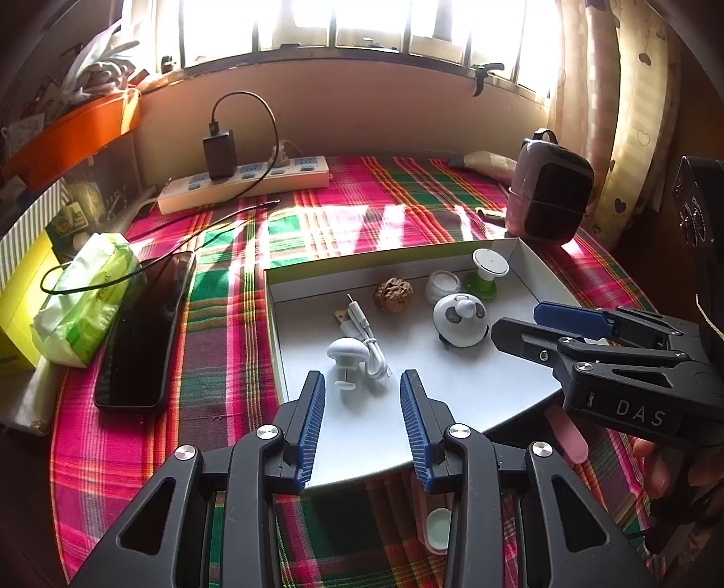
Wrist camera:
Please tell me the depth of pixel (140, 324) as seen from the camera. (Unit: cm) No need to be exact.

That's 18 cm.

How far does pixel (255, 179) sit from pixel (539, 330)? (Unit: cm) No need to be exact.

My estimate is 36 cm.

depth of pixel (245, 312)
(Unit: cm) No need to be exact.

Estimated at 20 cm.

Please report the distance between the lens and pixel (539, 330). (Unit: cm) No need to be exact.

The depth is 12 cm.

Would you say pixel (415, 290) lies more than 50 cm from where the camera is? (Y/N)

N

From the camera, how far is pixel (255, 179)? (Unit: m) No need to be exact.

That's 0.32 m.

